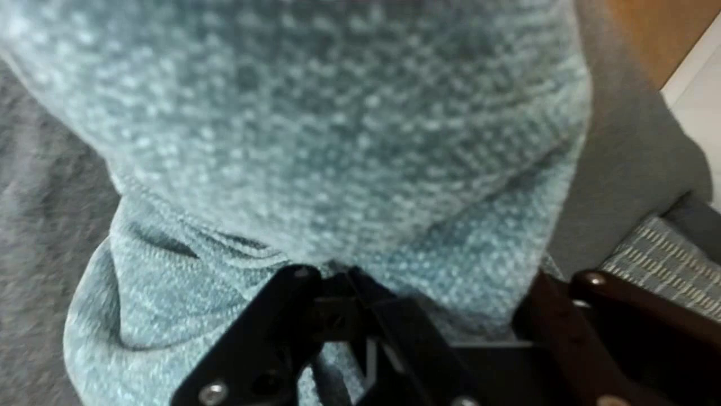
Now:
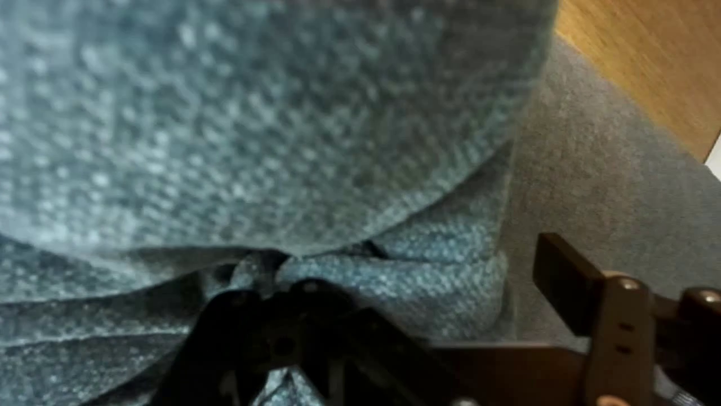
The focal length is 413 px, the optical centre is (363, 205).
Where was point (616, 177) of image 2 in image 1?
[599, 97]
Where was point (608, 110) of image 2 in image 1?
[605, 45]
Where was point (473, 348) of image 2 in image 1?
on the gripper
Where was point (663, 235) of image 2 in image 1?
[618, 145]
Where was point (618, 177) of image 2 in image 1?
[600, 97]
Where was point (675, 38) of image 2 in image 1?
out of view
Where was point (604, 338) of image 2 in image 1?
on the gripper
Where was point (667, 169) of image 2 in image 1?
[632, 95]
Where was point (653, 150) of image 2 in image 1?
[626, 80]
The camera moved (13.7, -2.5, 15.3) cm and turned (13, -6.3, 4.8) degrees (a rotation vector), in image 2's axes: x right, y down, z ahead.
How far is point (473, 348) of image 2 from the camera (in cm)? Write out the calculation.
Same point in image 1: it moves with the camera, so can't triangulate
Estimated depth ≈ 9.5 cm
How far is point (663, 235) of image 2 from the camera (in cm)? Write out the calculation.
Same point in image 1: (618, 145)
Lens distortion: small
With the camera's turn undone = (618, 145) rotated by (-13, 6.3, -4.8) degrees = (679, 214)
Shift in y = 214 − 235 = -21 px
Pixels from centre = 214 − 205 = 9 px
Depth = (focal length × move down − pixels from centre × move ahead) ÷ shift = (413 × (-2.5) − 9 × 15.3) ÷ (-21) = (-1032.5 − 137.7) ÷ (-21) = -1170.2 ÷ (-21) = 55.7 cm
